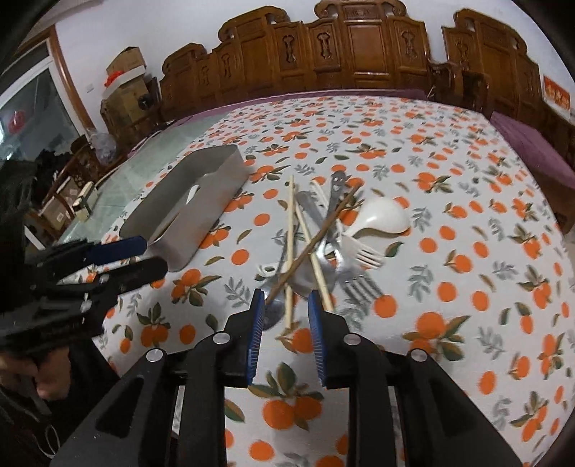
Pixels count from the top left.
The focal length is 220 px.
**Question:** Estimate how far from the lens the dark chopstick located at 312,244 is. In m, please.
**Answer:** The camera is 0.208 m from the dark chopstick located at 312,244.

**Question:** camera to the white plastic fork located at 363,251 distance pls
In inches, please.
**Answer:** Close to 7.7 in.

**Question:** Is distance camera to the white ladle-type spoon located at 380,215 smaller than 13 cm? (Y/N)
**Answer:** N

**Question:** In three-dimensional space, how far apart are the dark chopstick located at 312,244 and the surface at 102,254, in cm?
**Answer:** Somewhere around 19.3 cm.

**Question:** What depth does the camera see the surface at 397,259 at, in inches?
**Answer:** The depth is 7.5 in.

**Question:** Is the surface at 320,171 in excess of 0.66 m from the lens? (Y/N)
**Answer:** N

